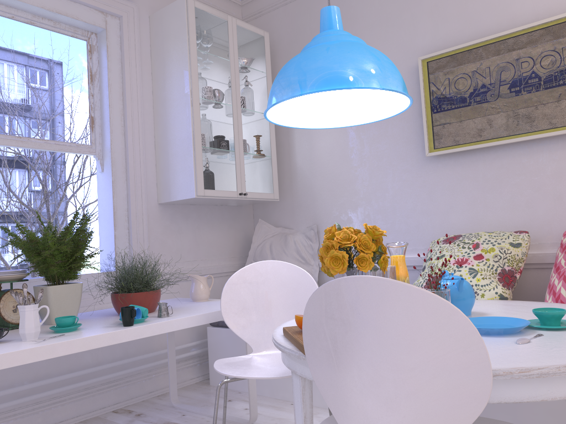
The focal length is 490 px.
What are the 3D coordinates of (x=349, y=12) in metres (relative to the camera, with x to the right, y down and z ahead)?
(0.47, -1.41, 3.48)

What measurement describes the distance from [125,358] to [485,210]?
2.35 m

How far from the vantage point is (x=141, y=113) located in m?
3.27

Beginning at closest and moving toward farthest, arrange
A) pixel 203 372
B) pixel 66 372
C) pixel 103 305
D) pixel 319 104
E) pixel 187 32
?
pixel 319 104
pixel 66 372
pixel 103 305
pixel 187 32
pixel 203 372

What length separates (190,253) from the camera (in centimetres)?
350

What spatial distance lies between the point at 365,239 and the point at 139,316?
3.52 feet

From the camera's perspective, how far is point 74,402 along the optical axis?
2.76 metres

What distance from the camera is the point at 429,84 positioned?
9.94 ft

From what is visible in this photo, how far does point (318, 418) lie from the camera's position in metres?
2.54

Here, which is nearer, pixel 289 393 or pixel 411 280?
pixel 289 393

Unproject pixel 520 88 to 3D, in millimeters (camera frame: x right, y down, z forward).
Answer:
(1306, -683, 2697)

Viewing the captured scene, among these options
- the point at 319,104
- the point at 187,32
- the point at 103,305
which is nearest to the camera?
the point at 319,104

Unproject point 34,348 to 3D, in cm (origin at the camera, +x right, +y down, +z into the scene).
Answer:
(-84, 46, 166)

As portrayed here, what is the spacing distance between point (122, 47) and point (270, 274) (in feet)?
6.47

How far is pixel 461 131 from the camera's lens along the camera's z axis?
114 inches

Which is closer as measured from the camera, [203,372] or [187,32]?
[187,32]

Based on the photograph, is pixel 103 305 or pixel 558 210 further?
pixel 103 305

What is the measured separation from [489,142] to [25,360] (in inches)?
98.8

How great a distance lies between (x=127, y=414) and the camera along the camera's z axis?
9.15ft

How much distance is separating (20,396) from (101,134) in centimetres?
161

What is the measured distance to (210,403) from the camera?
2.88 meters

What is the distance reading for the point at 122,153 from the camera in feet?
10.5

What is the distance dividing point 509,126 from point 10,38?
9.43 feet
